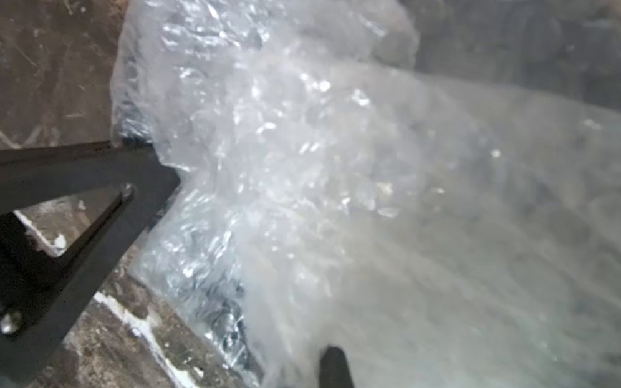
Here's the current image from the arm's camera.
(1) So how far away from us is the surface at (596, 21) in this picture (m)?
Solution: around 0.087 meters
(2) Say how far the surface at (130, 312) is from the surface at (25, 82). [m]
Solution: around 0.120 meters
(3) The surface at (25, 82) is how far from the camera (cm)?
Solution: around 20.8 centimeters
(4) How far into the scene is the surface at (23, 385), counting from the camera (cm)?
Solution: around 13.9 centimeters
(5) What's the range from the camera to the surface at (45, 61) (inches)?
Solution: around 7.7 inches
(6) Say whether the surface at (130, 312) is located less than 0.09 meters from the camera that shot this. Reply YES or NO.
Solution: NO
